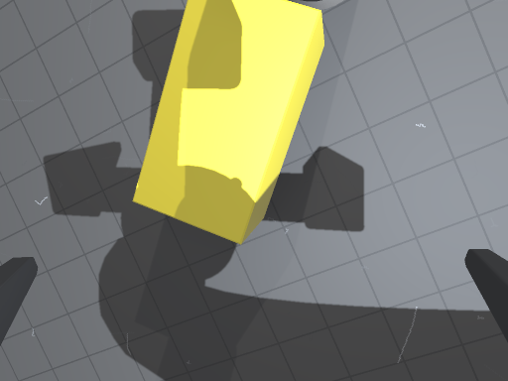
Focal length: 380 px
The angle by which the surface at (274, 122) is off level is 1 deg.
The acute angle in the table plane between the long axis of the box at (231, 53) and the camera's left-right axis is 71 deg.
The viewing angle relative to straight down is 14 deg.
